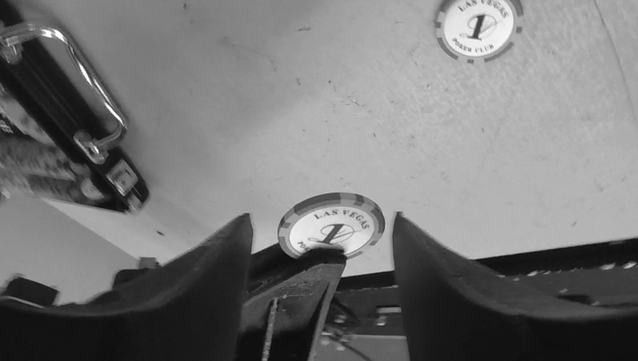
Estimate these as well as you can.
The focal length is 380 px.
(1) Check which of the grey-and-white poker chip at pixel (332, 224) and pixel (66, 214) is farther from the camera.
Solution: Pixel (66, 214), I'd say.
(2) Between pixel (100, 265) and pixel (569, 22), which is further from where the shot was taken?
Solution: Pixel (100, 265) is the more distant one.
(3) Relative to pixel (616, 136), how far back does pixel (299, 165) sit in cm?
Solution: by 10.8 centimeters
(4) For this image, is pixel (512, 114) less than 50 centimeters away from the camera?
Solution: Yes
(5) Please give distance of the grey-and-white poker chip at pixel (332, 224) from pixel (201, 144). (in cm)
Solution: My estimate is 22.8 centimeters.
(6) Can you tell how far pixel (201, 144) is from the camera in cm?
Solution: That's 33.1 centimeters.
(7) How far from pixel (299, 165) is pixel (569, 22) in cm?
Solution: Straight line: 20.2 centimeters.
